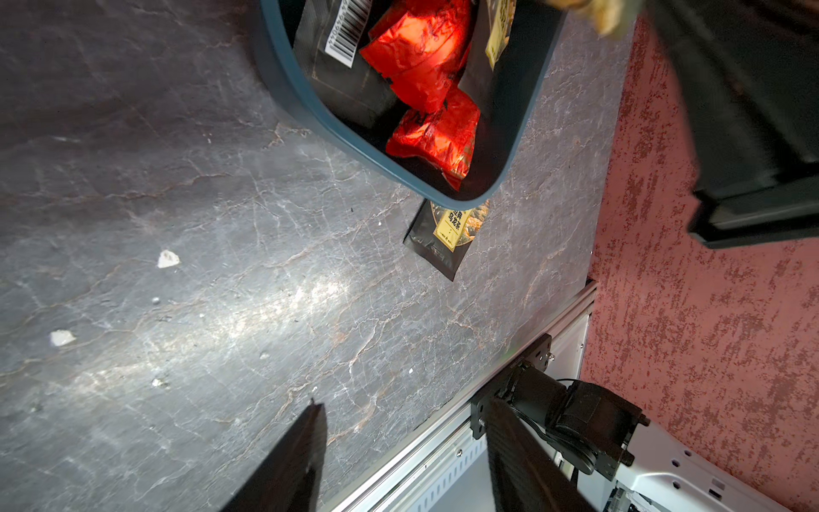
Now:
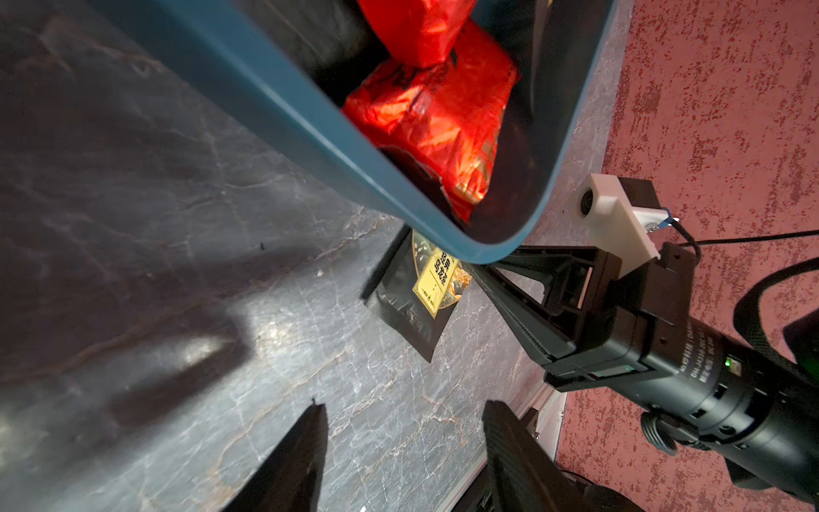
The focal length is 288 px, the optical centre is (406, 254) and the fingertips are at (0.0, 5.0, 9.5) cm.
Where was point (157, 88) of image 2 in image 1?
[309, 141]
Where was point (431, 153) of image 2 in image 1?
[437, 155]
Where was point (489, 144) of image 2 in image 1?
[468, 146]
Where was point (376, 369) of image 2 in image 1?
[414, 283]
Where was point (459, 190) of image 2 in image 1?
[453, 173]
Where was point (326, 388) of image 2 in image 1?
[386, 290]
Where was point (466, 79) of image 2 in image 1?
[453, 114]
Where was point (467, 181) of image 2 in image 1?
[456, 168]
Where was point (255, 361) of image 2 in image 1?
[351, 269]
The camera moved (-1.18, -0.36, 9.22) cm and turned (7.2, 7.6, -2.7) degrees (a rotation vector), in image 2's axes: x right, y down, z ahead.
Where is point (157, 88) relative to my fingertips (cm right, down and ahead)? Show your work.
Match in image 1: (309, 141)
Lens distortion: small
Without the rotation = (309, 141) rotated by (-7.2, -7.6, 2.7) degrees = (274, 171)
Shift in x = 274 − 157 = 117 px
Pixels from centre = 274 − 406 = -132 px
Depth = (focal length × move right − pixels from centre × move ahead) / shift = (288 × (-1.18) − (-132) × 9.22) / 117 = (-339.84 − (-1217.04)) / 117 = 877.2 / 117 = 7.5 cm
Right of the camera ≈ -6.5 cm
Down from the camera ≈ -4.1 cm
From the fingertips = (right, down, depth) − fingertips = (-6.5, -4.1, 7.5) − (0.0, 5.0, 9.5) = (-6.5, -9.1, -2.0) cm
Is that point where the fingertips would close? no
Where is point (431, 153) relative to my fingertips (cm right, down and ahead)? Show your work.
Match in image 1: (437, 155)
Lens distortion: small, but non-square pixels can throw off triangulation
Estimated depth ≈ 9.1 cm
Right of the camera ≈ 0.8 cm
Down from the camera ≈ -3.0 cm
From the fingertips = (right, down, depth) − fingertips = (0.8, -3.0, 9.1) − (0.0, 5.0, 9.5) = (0.8, -8.0, -0.4) cm
Is that point where the fingertips would close? no
